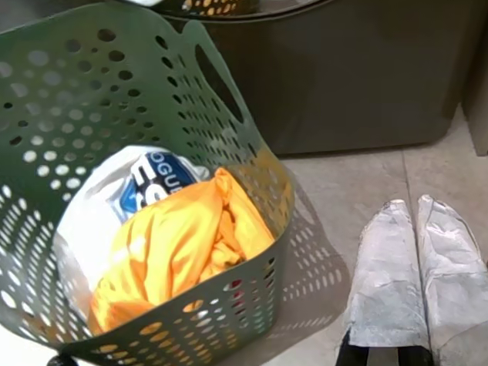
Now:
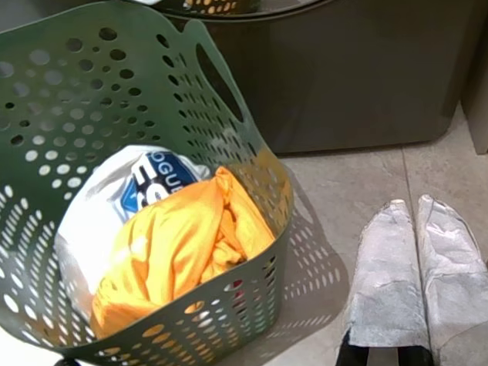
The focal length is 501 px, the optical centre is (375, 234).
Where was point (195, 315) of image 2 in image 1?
[193, 314]
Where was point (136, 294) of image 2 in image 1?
[134, 294]
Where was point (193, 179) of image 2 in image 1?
[192, 180]
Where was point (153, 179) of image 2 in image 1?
[152, 179]
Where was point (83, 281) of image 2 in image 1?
[82, 280]
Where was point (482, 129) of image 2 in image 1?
[482, 130]
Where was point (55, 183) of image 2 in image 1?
[54, 184]
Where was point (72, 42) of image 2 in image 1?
[71, 43]
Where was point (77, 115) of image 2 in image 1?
[76, 115]
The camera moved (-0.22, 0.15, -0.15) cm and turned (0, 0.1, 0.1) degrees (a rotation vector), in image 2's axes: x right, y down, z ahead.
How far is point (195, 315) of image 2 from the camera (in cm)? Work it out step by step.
In image 1: (193, 314)
Lens distortion: small
With the camera's turn undone = (193, 314) rotated by (0, -0.1, -0.1) degrees = (192, 314)
Disparity in x = 192 - 195 = -3 px, too small to triangulate
Estimated depth ≈ 50.3 cm
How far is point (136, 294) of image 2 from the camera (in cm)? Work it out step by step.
In image 1: (134, 294)
Lens distortion: small
With the camera's turn undone = (134, 294) rotated by (0, -0.1, -0.1) degrees = (133, 294)
Disparity in x = 133 - 136 = -3 px, too small to triangulate
Estimated depth ≈ 60.0 cm
